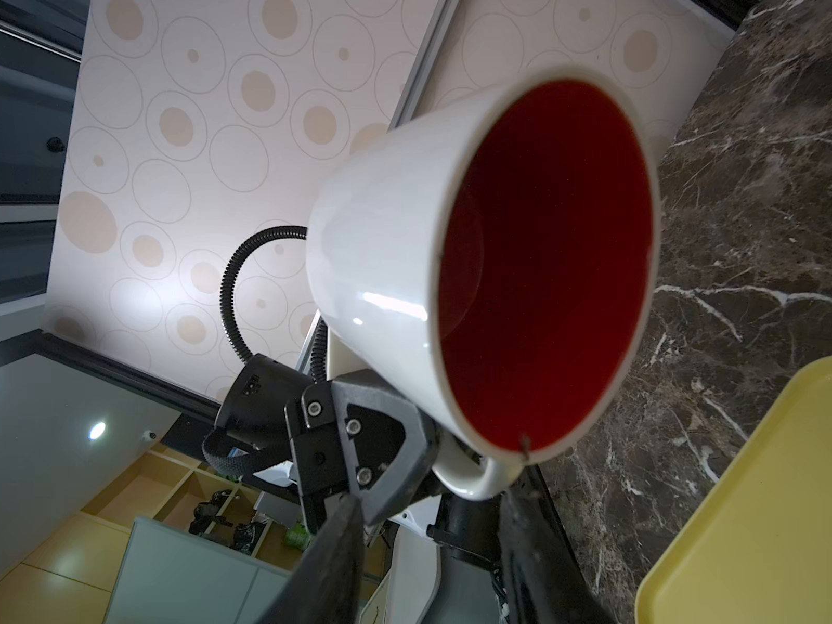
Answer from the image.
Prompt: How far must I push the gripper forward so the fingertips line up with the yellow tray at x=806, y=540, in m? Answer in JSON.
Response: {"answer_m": 0.078}

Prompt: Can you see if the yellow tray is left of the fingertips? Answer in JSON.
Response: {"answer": false}

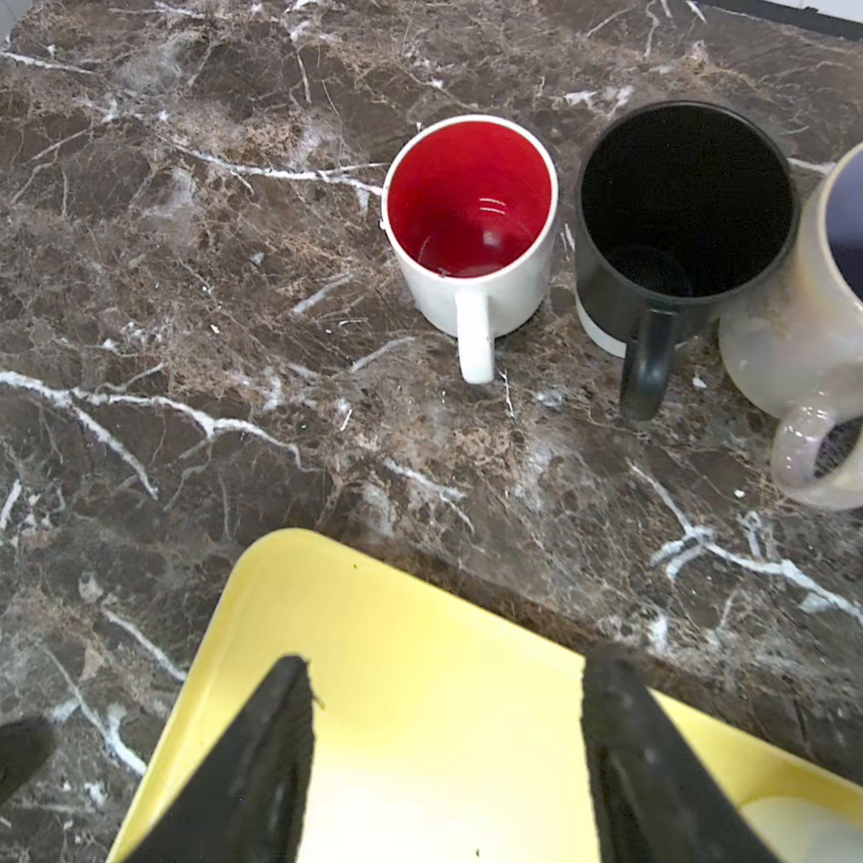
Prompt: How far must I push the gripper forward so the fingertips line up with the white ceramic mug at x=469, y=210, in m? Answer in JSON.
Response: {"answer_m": 0.264}

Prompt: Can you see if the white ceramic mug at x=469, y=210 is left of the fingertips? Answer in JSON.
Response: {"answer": false}

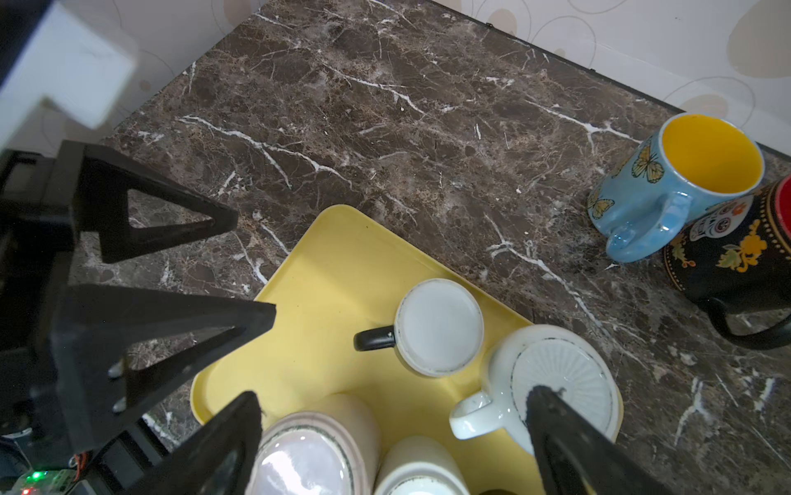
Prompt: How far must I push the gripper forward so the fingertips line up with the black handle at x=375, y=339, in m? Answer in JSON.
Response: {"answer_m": 0.127}

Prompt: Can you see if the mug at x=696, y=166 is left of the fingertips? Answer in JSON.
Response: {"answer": false}

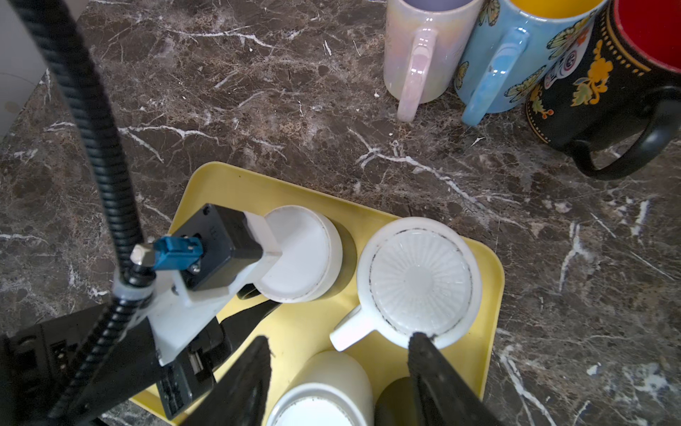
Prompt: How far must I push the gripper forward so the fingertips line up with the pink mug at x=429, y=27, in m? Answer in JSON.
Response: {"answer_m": 0.184}

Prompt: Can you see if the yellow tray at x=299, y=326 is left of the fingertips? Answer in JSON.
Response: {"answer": true}

